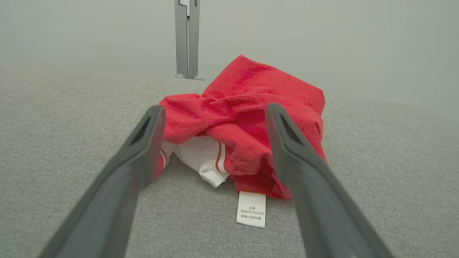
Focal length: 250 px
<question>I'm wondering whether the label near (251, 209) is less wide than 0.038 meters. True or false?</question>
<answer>True</answer>
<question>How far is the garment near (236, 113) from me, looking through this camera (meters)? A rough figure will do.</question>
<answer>About 0.25 meters.</answer>
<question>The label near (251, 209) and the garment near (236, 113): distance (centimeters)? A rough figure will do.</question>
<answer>About 9 centimeters apart.</answer>
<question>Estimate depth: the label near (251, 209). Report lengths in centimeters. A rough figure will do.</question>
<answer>24 centimeters from the camera.</answer>
